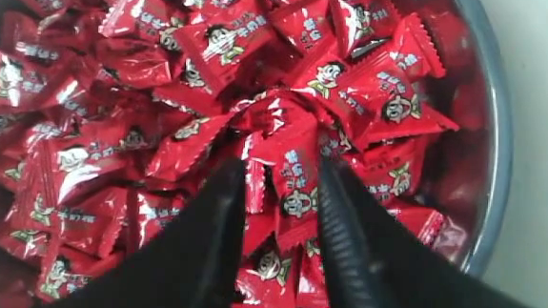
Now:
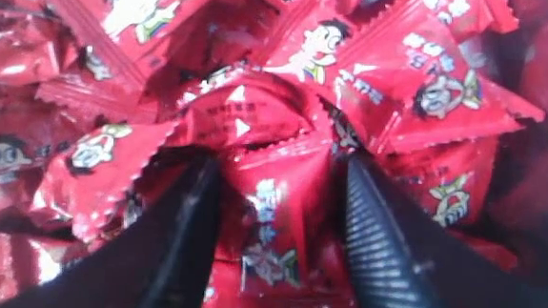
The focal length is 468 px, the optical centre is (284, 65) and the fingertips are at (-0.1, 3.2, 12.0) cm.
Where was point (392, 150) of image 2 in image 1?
[368, 142]
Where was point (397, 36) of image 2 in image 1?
[373, 73]
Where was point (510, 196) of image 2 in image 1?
[442, 184]
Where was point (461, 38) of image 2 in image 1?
[412, 80]
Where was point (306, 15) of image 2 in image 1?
[319, 58]
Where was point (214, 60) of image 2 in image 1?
[258, 83]
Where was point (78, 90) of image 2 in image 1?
[178, 93]
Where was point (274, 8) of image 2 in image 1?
[298, 52]
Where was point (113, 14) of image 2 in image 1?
[208, 48]
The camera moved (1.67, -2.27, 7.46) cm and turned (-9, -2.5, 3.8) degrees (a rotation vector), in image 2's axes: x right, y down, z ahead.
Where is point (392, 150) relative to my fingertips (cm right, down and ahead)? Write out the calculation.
Match in image 1: (368, 142)
Lens distortion: small
With the camera's turn undone = (368, 142) rotated by (9, 2.5, -3.8) degrees = (391, 62)
Parallax in y = 62 - 150 = -88 px
Pixels from centre = 62 - 65 = -3 px
Depth = (focal length · move down - pixels from centre · move ahead) / parallax = (468 · (-2.27) - (-3) · 7.46) / (-88) = (-1062.36 - (-22.38)) / (-88) = -1039.98 / (-88) = 11.8 cm
Right of the camera = (x - centre x) · depth / focal length = (392 - 284) · 11.8 / 468 = 2.7 cm
Down from the camera = (y - centre y) · depth / focal length = (150 - 65) · 11.8 / 468 = 2.1 cm
From the fingertips = (right, down, depth) - fingertips = (2.7, 2.1, 11.8) - (-0.1, 3.2, 12.0) = (2.8, -1.1, -0.2) cm
Is that point where the fingertips would close? maybe
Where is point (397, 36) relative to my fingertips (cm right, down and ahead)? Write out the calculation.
Match in image 1: (373, 73)
Lens distortion: small
With the camera's turn undone = (373, 73) rotated by (9, 2.5, -3.8) degrees = (393, -8)
Parallax in y = -8 - 36 = -44 px
Pixels from centre = -8 - 65 = -73 px
Depth = (focal length · move down - pixels from centre · move ahead) / parallax = (468 · (-2.27) - (-73) · 7.46) / (-44) = (-1062.36 - (-544.58)) / (-44) = -517.78 / (-44) = 11.8 cm
Right of the camera = (x - centre x) · depth / focal length = (397 - 284) · 11.8 / 468 = 2.8 cm
Down from the camera = (y - centre y) · depth / focal length = (36 - 65) · 11.8 / 468 = -0.7 cm
From the fingertips = (right, down, depth) - fingertips = (2.8, -0.7, 11.8) - (-0.1, 3.2, 12.0) = (2.9, -3.9, -0.2) cm
Is that point where the fingertips would close? no
